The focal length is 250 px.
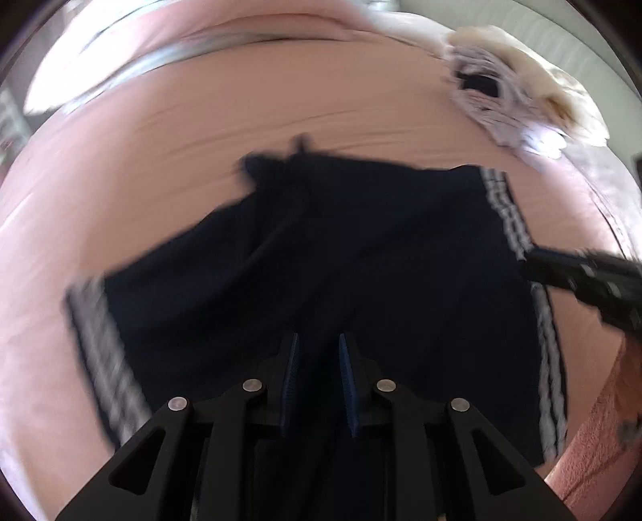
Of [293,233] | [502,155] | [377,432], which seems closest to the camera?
[377,432]

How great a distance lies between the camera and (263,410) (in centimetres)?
6.7

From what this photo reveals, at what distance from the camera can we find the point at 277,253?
5.99 inches

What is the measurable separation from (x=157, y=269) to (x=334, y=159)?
160 millimetres

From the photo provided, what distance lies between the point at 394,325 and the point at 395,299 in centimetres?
1.6

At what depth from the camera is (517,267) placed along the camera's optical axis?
15.9 cm

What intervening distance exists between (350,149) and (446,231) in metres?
0.11

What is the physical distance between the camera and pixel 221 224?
158mm

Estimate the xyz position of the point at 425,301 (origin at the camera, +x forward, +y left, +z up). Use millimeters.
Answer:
(145, -68, -18)

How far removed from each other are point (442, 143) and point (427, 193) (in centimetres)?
9.5

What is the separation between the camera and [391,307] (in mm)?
142

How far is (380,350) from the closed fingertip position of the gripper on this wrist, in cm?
3.7

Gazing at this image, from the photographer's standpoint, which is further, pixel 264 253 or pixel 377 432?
pixel 264 253

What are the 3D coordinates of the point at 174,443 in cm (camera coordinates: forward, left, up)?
(4.5, 3.8, -4.4)

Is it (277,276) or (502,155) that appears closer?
(277,276)

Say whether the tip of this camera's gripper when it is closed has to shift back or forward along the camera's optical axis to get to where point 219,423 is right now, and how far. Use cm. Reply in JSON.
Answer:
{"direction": "back", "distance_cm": 7.6}

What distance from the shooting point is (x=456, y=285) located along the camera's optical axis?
0.15 meters

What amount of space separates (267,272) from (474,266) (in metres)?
0.15

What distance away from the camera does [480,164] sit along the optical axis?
0.21 metres

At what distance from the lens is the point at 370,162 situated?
0.19 meters

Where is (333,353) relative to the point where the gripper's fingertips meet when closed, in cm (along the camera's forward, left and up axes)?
(0.1, -0.8, -0.9)

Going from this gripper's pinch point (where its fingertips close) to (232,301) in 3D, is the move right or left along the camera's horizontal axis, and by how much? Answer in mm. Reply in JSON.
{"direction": "left", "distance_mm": 51}

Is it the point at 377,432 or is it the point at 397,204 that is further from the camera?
the point at 397,204

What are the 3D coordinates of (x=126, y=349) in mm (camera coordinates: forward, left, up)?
(122, 127, -51)

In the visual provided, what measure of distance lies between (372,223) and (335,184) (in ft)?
0.14

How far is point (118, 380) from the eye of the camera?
4.48 inches

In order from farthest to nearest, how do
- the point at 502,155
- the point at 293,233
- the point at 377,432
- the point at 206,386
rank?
the point at 502,155
the point at 293,233
the point at 206,386
the point at 377,432
